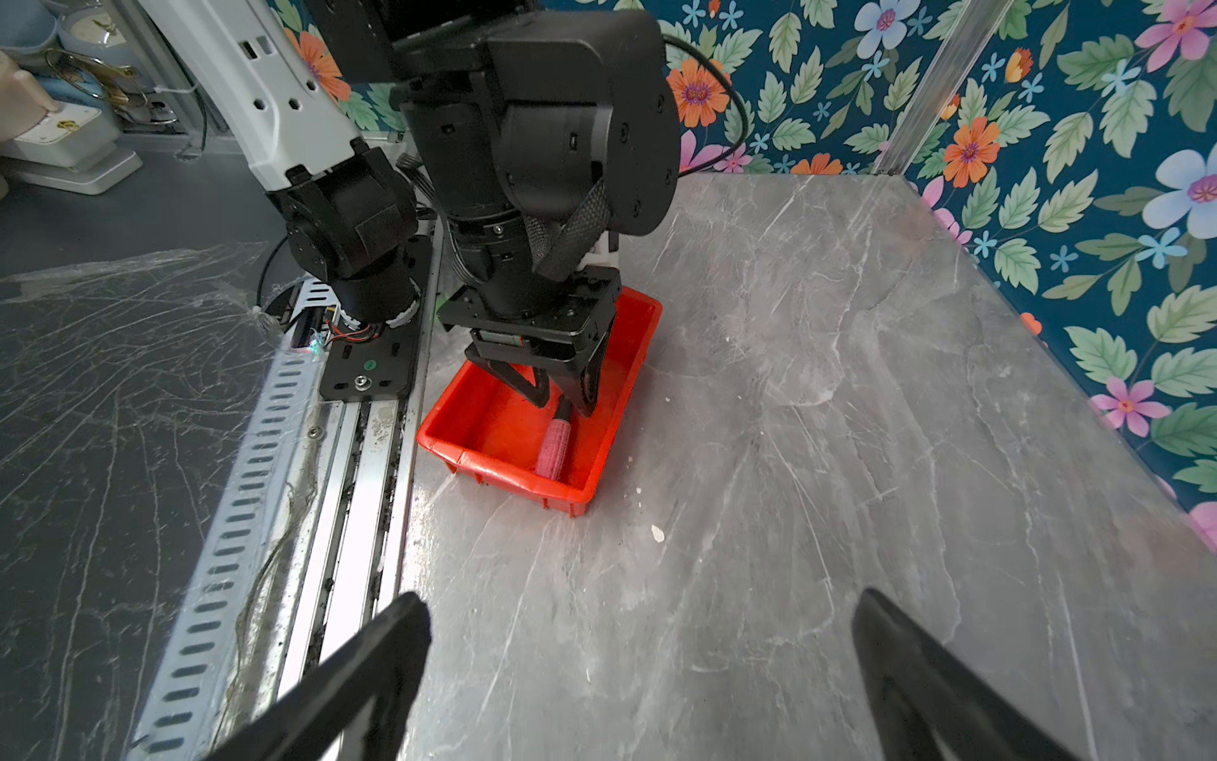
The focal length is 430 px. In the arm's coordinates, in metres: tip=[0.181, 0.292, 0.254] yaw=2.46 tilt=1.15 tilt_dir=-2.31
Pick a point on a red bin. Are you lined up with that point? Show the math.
Red bin: pixel (508, 477)
Going straight down, the gripper lands at: (571, 704)
Gap right in the picture ≈ -0.057 m
Gap up in the picture ≈ 0.116 m
Picture right, in the arm's axes = (cos(yaw), sin(yaw)) = (cos(2.46), sin(2.46)) = (-0.777, 0.630)
Picture up, in the arm's axes = (-sin(yaw), cos(yaw)) = (-0.630, -0.777)
Move = gap right × picture right + gap up × picture up = -0.057 × (-0.777, 0.630) + 0.116 × (-0.630, -0.777) = (-0.029, -0.126) m
New position = tip + move = (0.181, 0.292) + (-0.029, -0.126) = (0.152, 0.166) m
Distance to move = √((-0.029)² + (-0.126)²) = 0.129 m
Lined up (within 0.02 m)? 0.129 ≥ 0.02, so no
